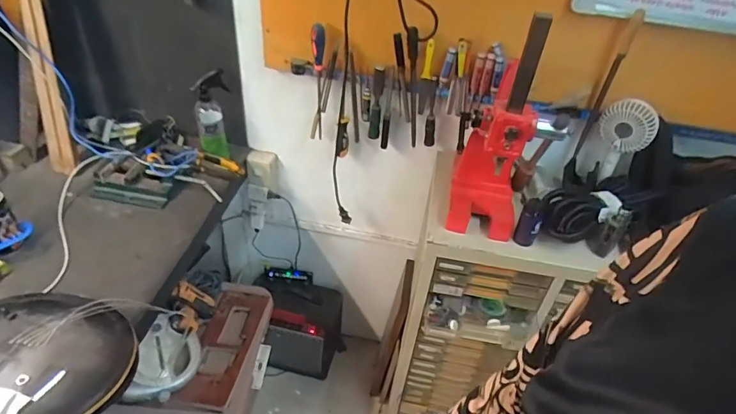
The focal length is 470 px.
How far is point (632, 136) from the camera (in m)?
0.97
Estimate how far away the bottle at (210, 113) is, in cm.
117.4
